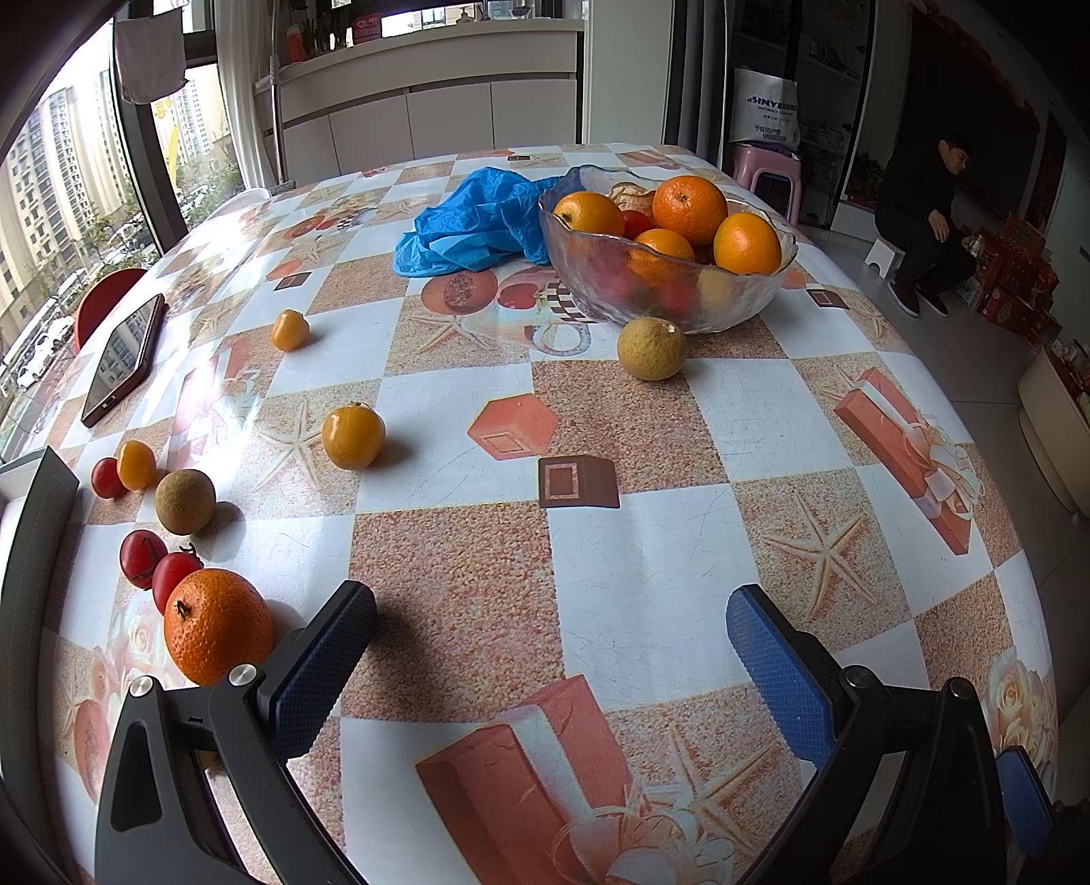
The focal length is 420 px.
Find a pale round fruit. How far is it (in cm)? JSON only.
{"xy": [651, 348], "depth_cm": 15.3}
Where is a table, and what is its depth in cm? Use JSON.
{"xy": [634, 545], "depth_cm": 12.8}
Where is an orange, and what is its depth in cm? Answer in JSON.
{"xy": [219, 627], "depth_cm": 8.3}
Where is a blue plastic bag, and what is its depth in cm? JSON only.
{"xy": [471, 225], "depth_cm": 21.2}
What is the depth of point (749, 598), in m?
0.098
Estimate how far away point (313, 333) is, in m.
0.197
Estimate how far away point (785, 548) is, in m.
0.126
